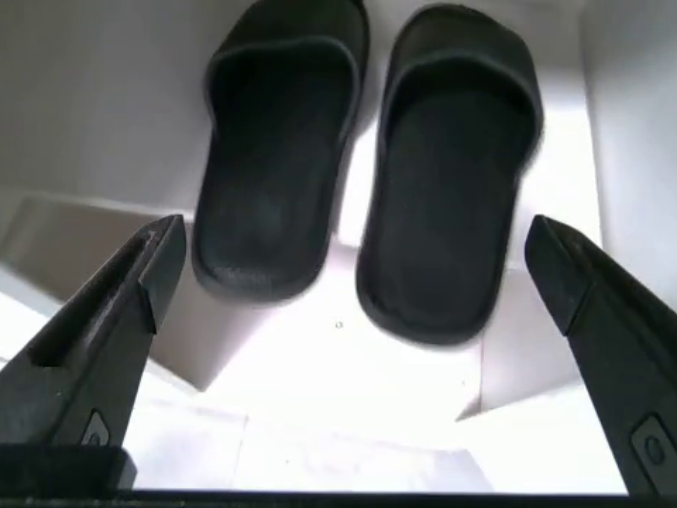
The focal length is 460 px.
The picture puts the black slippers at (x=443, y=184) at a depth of 0.214 m.
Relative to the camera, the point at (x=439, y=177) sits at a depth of 0.215 m.
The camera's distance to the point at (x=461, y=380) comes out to 0.397 m.
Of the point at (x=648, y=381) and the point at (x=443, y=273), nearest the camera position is the point at (x=648, y=381).
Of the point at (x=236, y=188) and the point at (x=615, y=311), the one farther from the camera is the point at (x=236, y=188).
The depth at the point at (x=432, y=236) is 0.207 m.
